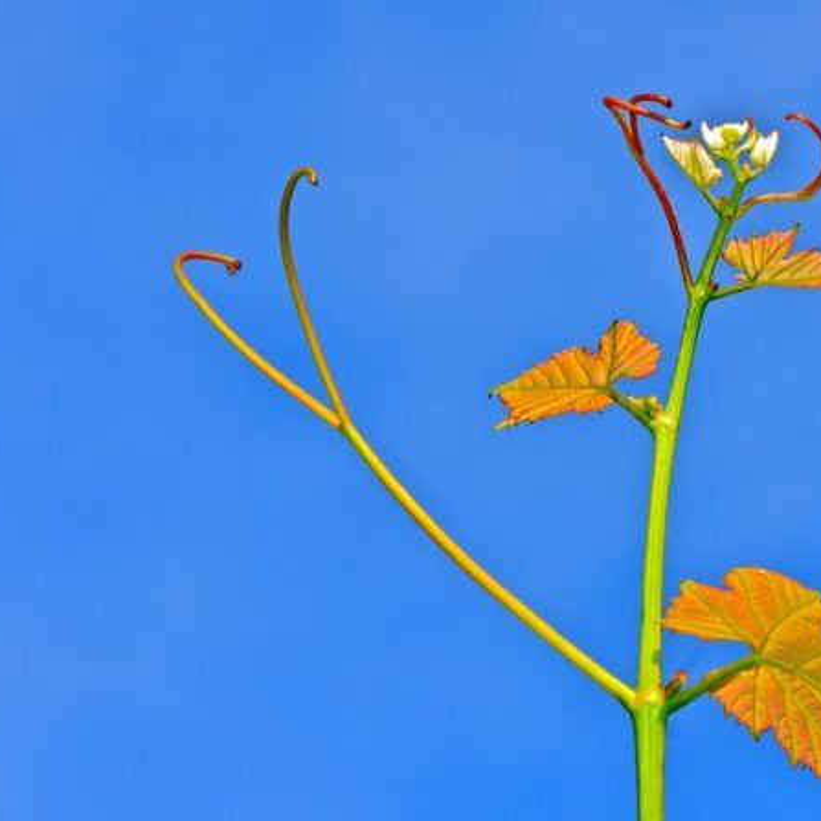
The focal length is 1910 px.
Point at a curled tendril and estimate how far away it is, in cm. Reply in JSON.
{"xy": [300, 305], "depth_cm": 36.6}
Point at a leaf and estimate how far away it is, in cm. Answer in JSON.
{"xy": [803, 682], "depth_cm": 35.7}
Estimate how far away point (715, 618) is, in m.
0.354
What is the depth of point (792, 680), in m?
0.357
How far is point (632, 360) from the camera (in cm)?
38.1
